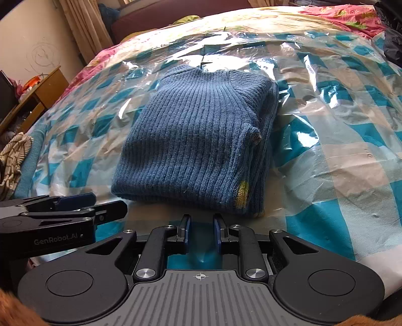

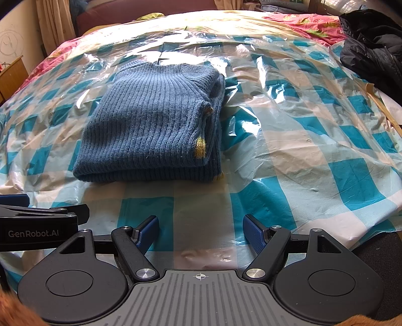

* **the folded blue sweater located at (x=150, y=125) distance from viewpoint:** 18.4 centimeters
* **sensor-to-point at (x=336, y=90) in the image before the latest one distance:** 22.2 centimeters
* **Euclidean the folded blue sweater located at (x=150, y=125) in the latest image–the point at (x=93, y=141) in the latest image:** 7.4 centimeters
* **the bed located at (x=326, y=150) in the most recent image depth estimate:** 16.5 centimeters
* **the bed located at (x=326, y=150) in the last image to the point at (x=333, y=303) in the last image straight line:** 17.2 centimeters
